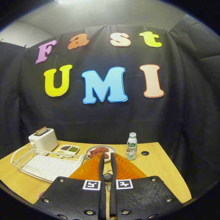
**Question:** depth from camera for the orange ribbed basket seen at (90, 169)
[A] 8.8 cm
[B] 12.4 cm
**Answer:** A

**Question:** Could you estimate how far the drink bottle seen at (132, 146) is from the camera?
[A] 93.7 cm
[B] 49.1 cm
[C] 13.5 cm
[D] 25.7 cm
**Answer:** B

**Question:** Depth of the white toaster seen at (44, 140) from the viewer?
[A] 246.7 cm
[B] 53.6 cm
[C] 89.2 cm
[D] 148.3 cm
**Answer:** B

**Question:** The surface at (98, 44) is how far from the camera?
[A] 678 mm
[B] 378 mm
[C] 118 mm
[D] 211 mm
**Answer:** A

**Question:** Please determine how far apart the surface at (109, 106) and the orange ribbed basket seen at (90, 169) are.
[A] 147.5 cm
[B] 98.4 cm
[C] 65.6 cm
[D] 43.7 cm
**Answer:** C

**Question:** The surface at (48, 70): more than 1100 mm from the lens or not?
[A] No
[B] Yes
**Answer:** A

